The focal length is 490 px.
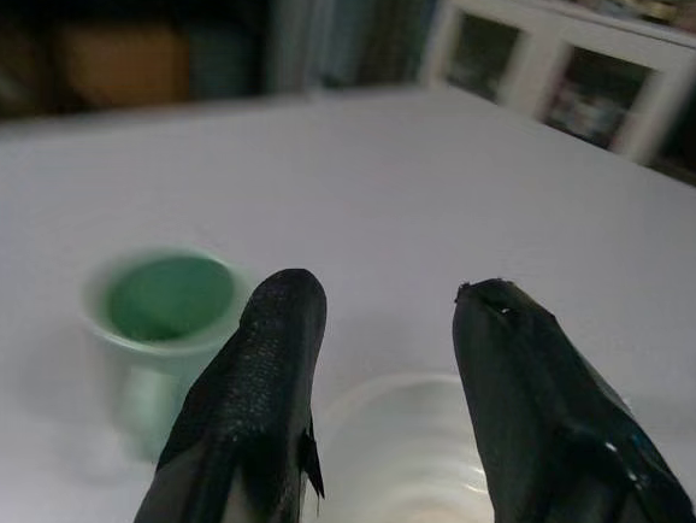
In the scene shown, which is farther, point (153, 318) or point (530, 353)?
point (153, 318)

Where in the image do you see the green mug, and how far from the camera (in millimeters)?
[164, 315], 293 millimeters

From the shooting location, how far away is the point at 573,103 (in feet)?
3.92

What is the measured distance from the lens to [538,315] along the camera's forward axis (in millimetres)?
77

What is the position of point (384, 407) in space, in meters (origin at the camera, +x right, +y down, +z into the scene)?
(0.020, 0.081, 0.269)

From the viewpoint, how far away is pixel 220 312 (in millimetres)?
282

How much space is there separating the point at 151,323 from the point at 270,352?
0.25 metres

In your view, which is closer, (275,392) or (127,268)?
(275,392)

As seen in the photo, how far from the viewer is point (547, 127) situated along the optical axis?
90.3 cm

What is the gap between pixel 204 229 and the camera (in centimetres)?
45.0

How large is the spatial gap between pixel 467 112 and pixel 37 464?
0.84 meters

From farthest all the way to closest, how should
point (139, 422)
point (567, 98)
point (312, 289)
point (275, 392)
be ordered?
point (567, 98) > point (139, 422) > point (312, 289) > point (275, 392)

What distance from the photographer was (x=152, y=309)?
11.36 inches

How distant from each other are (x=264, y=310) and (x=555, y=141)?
0.93 meters

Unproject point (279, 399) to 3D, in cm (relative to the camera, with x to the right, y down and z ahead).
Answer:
(-0.9, 1.8, 6.2)

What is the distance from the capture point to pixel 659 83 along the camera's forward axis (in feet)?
3.42

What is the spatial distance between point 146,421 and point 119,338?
0.04 metres

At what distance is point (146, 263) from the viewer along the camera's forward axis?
0.927 ft
